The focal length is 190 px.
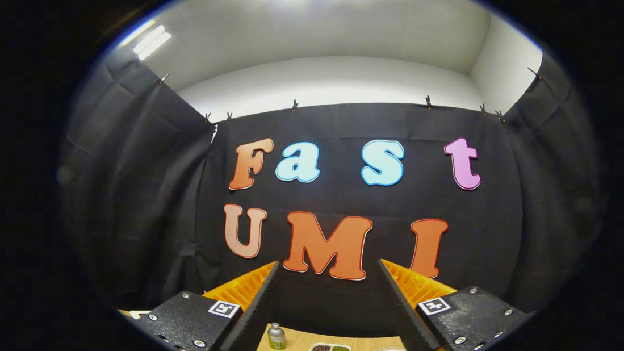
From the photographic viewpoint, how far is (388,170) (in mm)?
738

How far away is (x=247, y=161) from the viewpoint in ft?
3.429

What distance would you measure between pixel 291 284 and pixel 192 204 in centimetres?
83.0

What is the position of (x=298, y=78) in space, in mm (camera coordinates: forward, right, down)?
(1646, -161, -1123)

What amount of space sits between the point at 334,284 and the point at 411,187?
54.8 cm

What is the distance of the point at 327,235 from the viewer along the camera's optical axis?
70.3 centimetres

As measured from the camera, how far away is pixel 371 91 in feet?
4.570

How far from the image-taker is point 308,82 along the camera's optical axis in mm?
1592

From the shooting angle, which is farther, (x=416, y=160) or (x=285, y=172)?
(x=285, y=172)

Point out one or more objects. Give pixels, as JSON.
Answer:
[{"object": "black cloth wall", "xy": [131, 202]}]

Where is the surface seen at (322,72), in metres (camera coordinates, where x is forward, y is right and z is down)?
(1.626, 0.081, -1.200)

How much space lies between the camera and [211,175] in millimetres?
1109

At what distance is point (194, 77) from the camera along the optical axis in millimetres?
2128

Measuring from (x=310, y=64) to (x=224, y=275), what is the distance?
233.4cm

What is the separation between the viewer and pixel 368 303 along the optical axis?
53.5cm

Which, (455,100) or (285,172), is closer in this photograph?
(285,172)

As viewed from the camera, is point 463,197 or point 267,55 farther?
point 267,55

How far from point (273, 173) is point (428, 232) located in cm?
77.8
